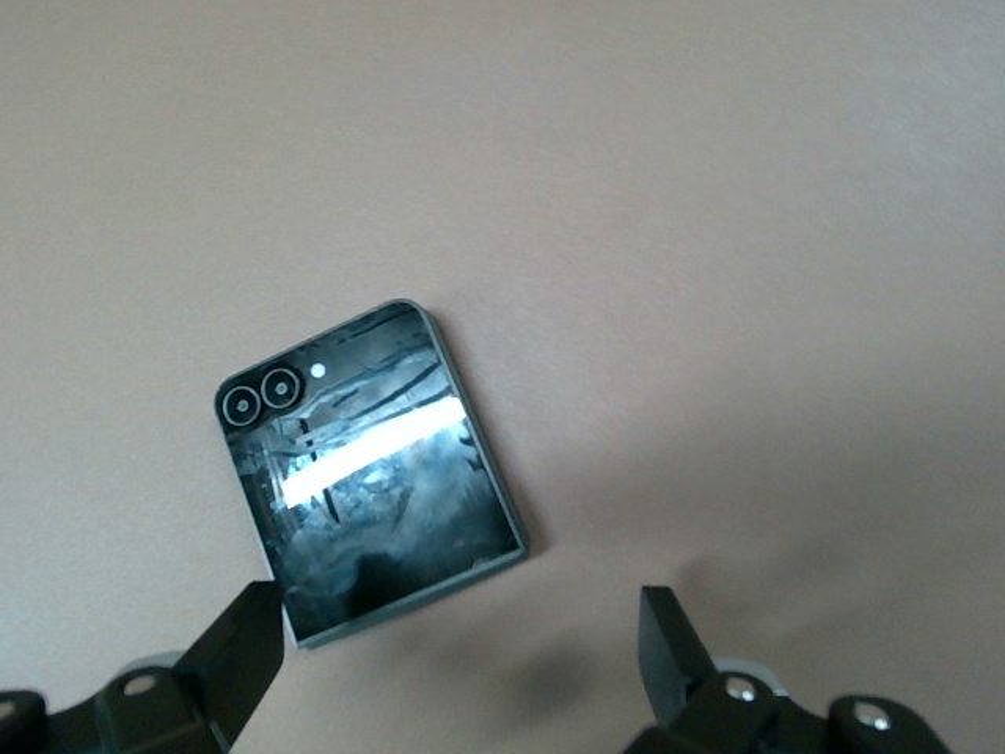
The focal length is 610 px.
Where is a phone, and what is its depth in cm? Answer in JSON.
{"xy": [382, 506], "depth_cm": 17.4}
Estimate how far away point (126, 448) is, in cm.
20.6
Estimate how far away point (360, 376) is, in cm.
17.8
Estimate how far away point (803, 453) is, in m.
0.175
